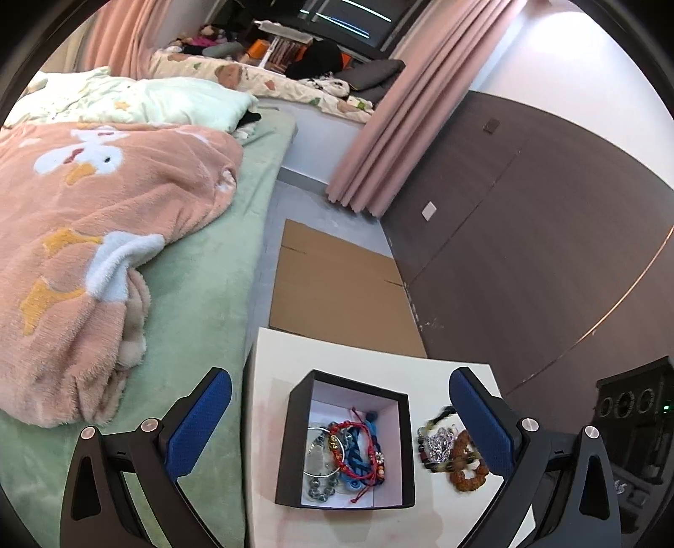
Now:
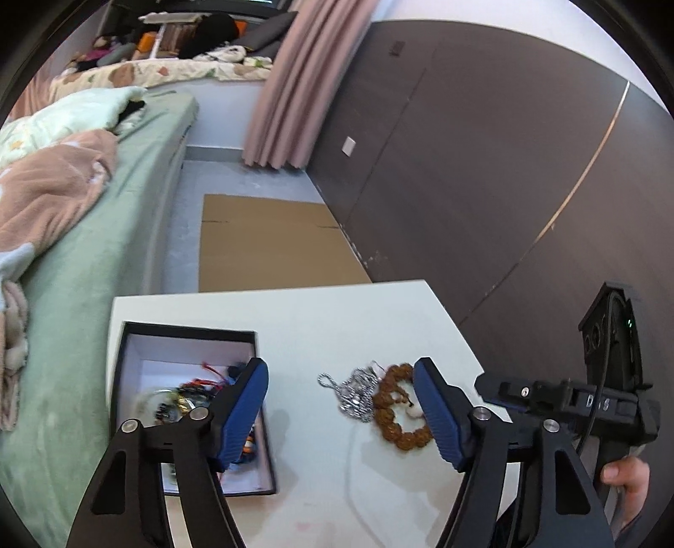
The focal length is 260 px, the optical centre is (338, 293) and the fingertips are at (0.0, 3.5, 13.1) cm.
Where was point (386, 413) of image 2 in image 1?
[458, 462]
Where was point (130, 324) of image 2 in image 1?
[316, 372]
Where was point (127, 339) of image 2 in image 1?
[313, 384]
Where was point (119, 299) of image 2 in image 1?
[261, 329]
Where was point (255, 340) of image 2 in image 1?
[406, 401]
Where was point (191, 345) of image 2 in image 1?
[352, 394]
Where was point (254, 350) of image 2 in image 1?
[400, 406]
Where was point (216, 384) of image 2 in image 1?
[360, 425]
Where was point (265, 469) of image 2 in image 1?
[399, 490]
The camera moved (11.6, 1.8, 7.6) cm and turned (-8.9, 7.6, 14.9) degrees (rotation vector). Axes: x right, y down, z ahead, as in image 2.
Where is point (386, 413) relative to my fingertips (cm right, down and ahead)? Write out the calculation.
Match in image 1: (458, 462)
Lens distortion: too large to triangulate
Depth by eye: about 22.8 cm
Right of the camera: about 4.6 cm
Down from the camera: about 11.5 cm
Offset = (right, down, depth) - fingertips = (4.6, 11.5, 22.8) - (0.0, 3.5, 13.1) = (4.6, 8.0, 9.7) cm
Between the fingers? no
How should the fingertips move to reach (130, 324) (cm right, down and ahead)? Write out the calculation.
Match in image 1: (316, 372)
Lens distortion: too large to triangulate
Depth by eye: about 14.0 cm
Right of the camera: about -14.8 cm
Down from the camera: about 2.2 cm
Offset = (right, down, depth) - fingertips = (-14.8, 2.2, 14.0) - (0.0, 3.5, 13.1) = (-14.8, -1.3, 0.9) cm
Between the fingers? no
